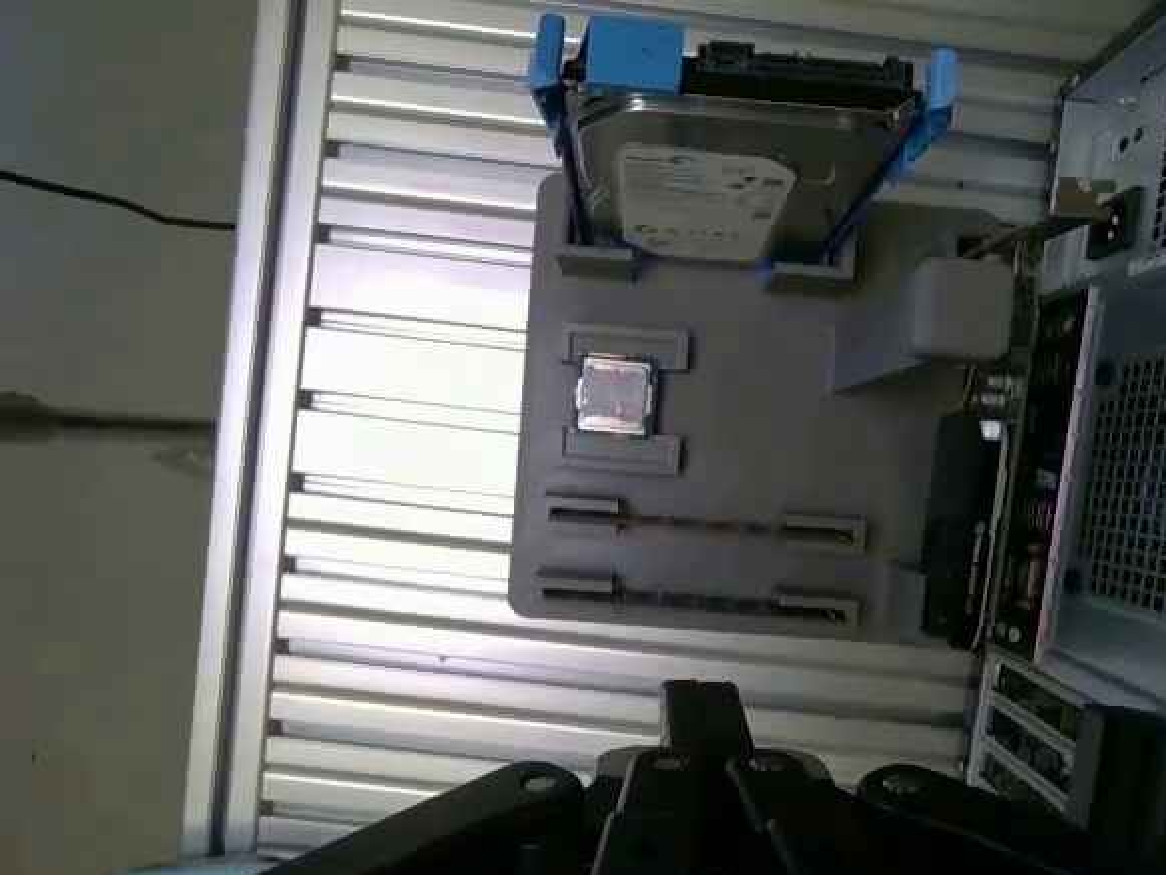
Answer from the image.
**Question:** Judging by the image, how wide do you think the small silver chip seen at <613, 386> is? Report lengths in centimeters. Reply in plain English.
**Answer:** 3.5 cm wide.

**Question:** depth check: the hard drive seen at <729, 151> vs the small silver chip seen at <613, 386>, which is farther
Reply in plain English.
**Answer:** Looks like the small silver chip.

